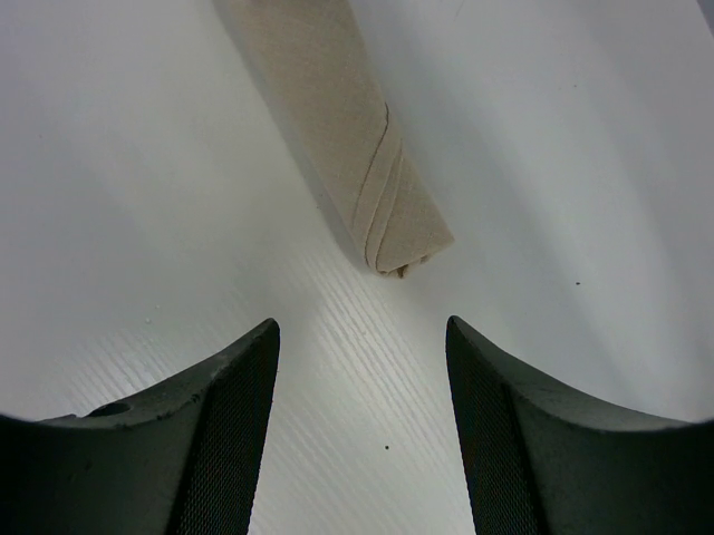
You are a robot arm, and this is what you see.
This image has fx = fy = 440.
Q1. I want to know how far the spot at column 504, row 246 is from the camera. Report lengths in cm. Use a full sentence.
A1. The spot at column 504, row 246 has a depth from the camera of 28.3 centimetres.

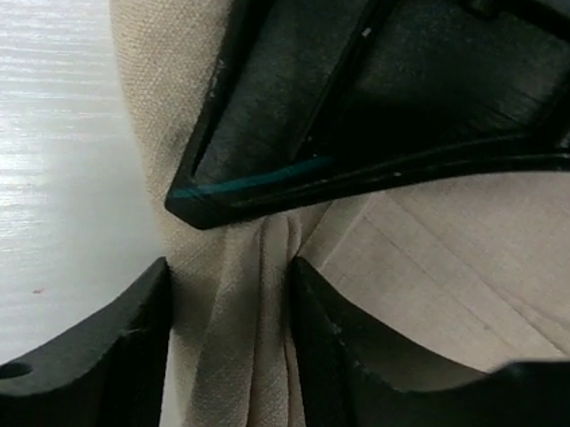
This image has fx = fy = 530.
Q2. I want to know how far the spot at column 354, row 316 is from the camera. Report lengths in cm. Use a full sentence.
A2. The spot at column 354, row 316 has a depth from the camera of 10.6 centimetres.

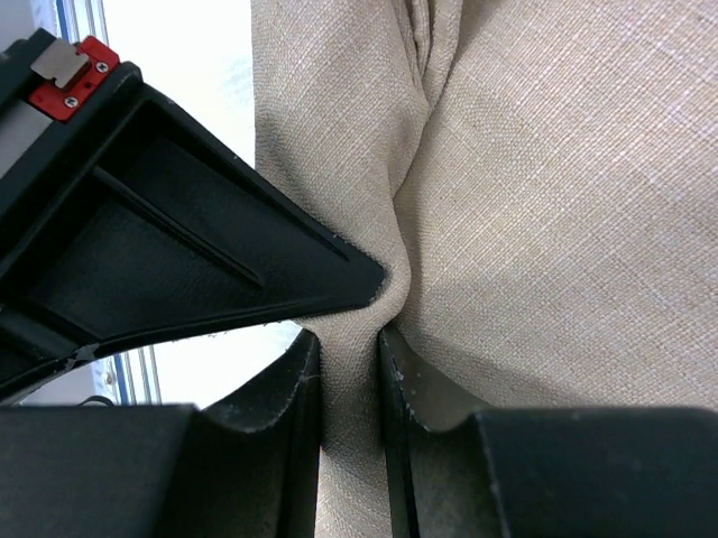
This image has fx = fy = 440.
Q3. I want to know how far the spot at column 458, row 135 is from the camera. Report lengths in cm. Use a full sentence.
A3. The spot at column 458, row 135 has a depth from the camera of 12.2 centimetres.

